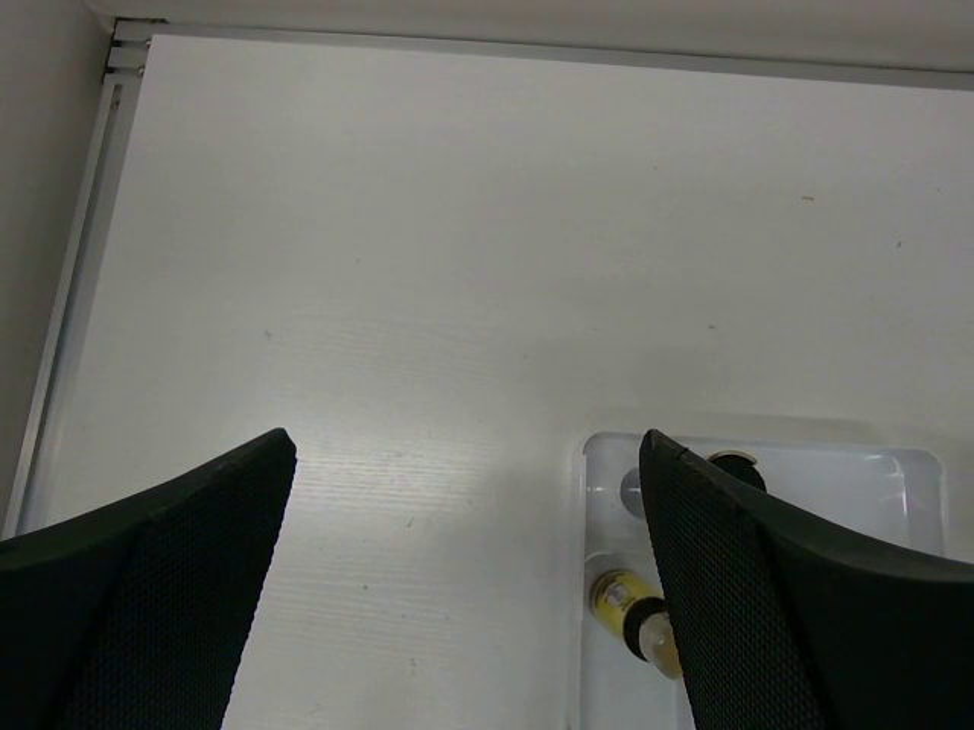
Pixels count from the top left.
side-to-side offset of the bottle @ (627, 607) from fingertips
(Unit: cm) Use signs: + is right. +9.3
After a 9 cm push forward along its pointing axis, is the end effector still shy of the bottle @ (627, 607)? no
